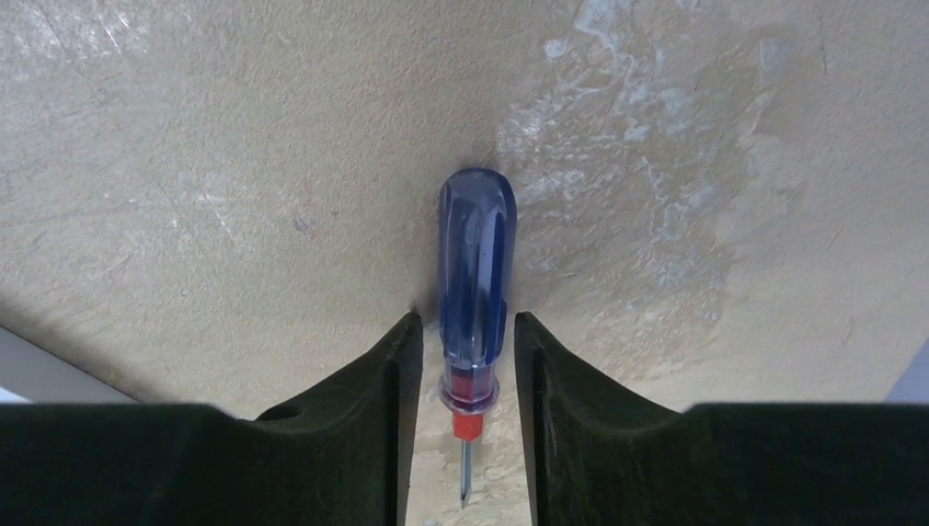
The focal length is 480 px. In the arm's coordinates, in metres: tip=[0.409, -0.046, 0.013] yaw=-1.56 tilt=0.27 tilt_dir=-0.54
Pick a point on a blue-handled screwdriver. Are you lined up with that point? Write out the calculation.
Blue-handled screwdriver: pixel (477, 285)
Where the gripper would land: (468, 319)
Offset right in the image ~ 0.001 m
Offset up in the image ~ 0.023 m
Image right, in the arm's axes = (cos(yaw), sin(yaw)) = (cos(-1.56), sin(-1.56)) = (0.011, -1.000)
Image up, in the arm's axes = (-sin(yaw), cos(yaw)) = (1.000, 0.011)
Move = offset right * image right + offset up * image up = 0.001 * (0.011, -1.000) + 0.023 * (1.000, 0.011) = (0.023, -0.001) m
Target = tip + move = (0.409, -0.046) + (0.023, -0.001) = (0.432, -0.047) m
Length of the move = sqrt(0.023**2 + (-0.001)**2) = 0.023 m
Lined up (within 0.02 m)? 0.023 >= 0.02, so no
